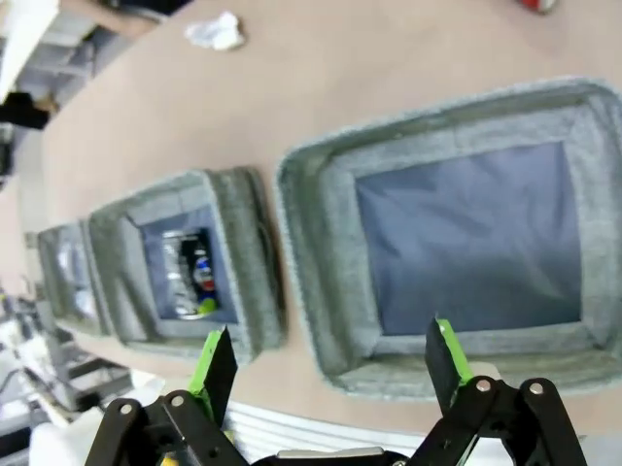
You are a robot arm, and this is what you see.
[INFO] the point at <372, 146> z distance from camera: 0.316 m
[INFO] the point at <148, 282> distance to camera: 0.532 m
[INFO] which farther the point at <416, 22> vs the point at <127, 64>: the point at <127, 64>
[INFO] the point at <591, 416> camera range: 0.247 m
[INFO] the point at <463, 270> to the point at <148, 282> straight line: 0.462 m
